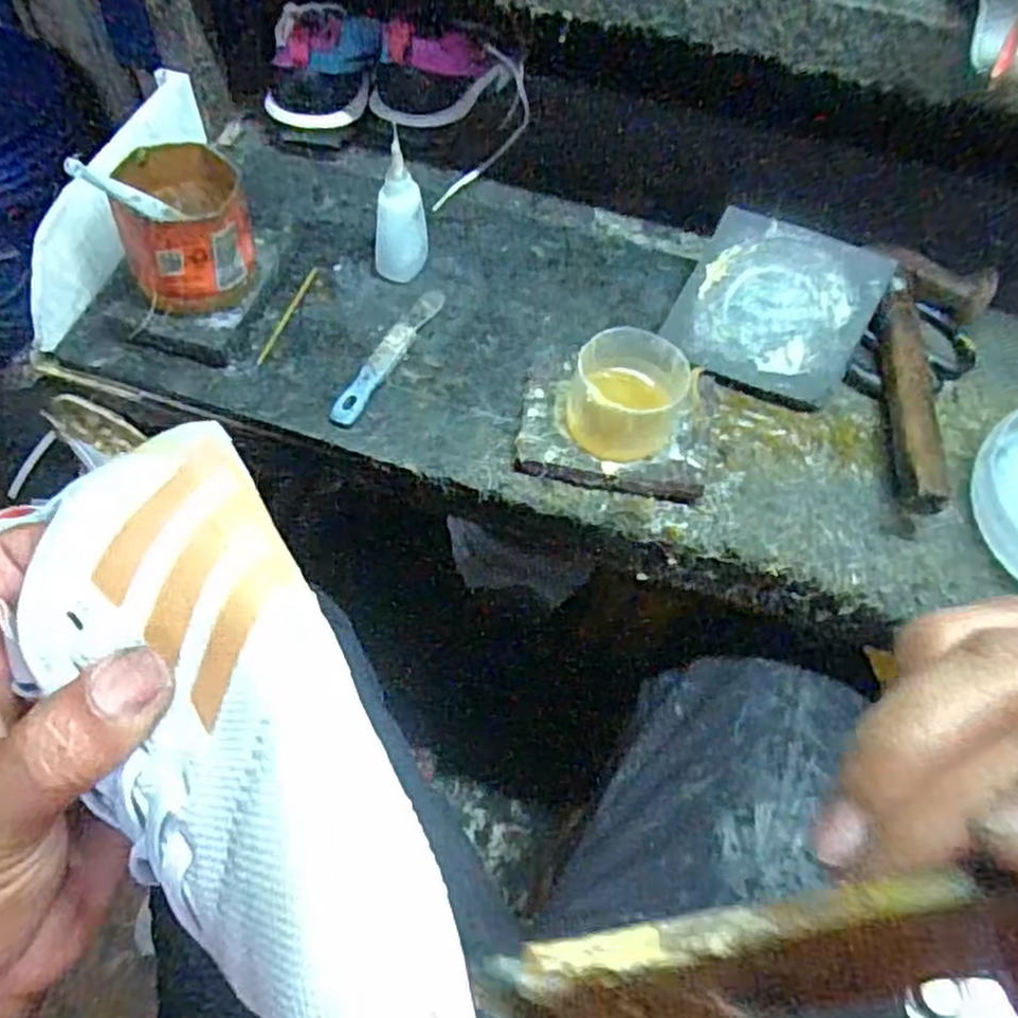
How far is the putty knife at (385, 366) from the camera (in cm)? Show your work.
Edges: (436, 291), (334, 425)
True size parallel to the image plane ≈ 11.5 cm
Size in pixels = √((436 - 334)² + (425 - 291)²) = 168 px
Focal length ≈ 760 px
Distance from the camera = focal length × true size / size in pixels = 760 × 11.5 / 168 = 52.0 cm
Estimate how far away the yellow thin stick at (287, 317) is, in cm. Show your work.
Edges: (316, 268), (256, 365)
True size parallel to the image plane ≈ 8.0 cm
Size in pixels = √((316 - 256)² + (365 - 268)²) = 114 px
Distance from the camera = focal length × true size / size in pixels = 760 × 8.0 / 114 = 53.3 cm
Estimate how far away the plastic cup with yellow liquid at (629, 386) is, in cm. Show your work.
Edges: (629, 326), (629, 462)
True size parallel to the image plane ≈ 8.3 cm
Size in pixels = 462 - 326 = 136 px
Distance from the camera = focal length × true size / size in pixels = 760 × 8.3 / 136 = 46.4 cm
